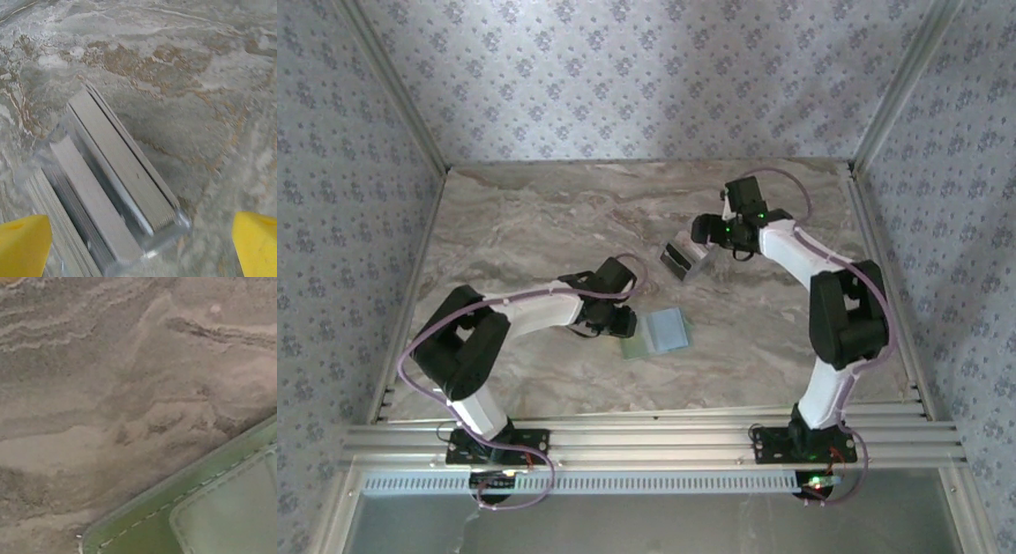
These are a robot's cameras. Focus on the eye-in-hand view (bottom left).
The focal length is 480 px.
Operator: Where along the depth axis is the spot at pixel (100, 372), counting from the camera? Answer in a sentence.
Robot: The estimated depth of the spot at pixel (100, 372) from the camera is 87 mm.
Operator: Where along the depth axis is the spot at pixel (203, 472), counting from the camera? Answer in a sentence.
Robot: The estimated depth of the spot at pixel (203, 472) from the camera is 91 mm.
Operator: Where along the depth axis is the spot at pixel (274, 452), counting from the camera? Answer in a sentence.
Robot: The estimated depth of the spot at pixel (274, 452) from the camera is 91 mm.
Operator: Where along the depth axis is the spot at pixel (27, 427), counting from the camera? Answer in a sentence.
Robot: The estimated depth of the spot at pixel (27, 427) from the camera is 88 mm.
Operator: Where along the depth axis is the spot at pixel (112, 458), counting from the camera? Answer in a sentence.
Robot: The estimated depth of the spot at pixel (112, 458) from the camera is 90 mm.
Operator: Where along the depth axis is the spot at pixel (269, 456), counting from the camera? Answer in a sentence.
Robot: The estimated depth of the spot at pixel (269, 456) from the camera is 91 mm.
